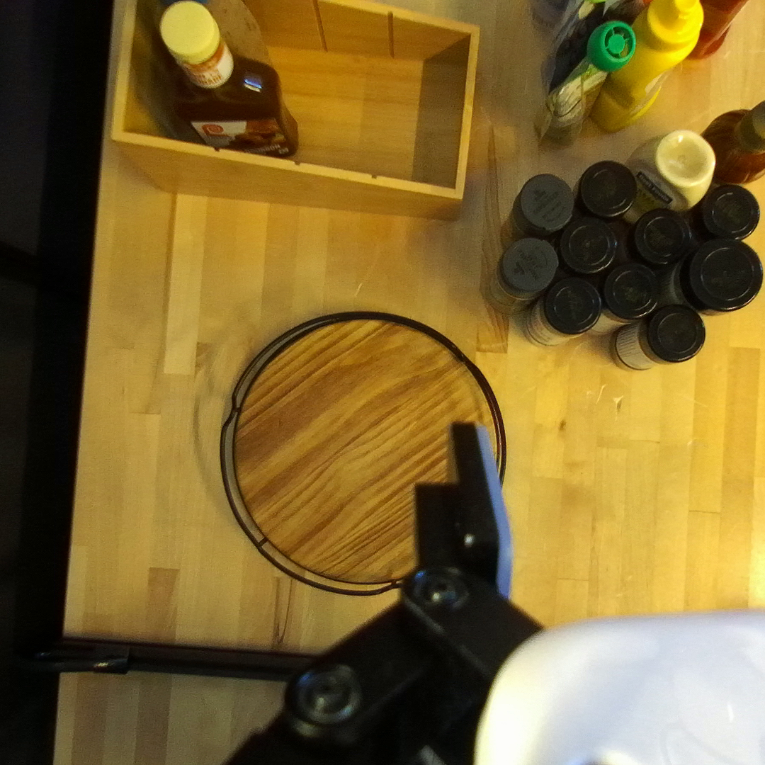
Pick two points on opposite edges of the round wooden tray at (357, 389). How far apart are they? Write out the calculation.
Actual span ≈ 24.5 cm
Edges: (256, 545), (448, 341)
Span in pixels = √((448 − 256)² + (545 − 341)²) = 280 px
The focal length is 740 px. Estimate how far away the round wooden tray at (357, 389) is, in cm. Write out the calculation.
Distance = focal length × actual span / span in pixels = 740 × 24.5 / 280 = 64.8 cm
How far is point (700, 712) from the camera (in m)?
0.07
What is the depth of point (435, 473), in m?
0.64
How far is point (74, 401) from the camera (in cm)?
91.0
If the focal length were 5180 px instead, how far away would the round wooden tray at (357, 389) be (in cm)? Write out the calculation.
Distance = focal length × actual span / span in pixels = 5180 × 24.5 / 280 = 453.2 cm
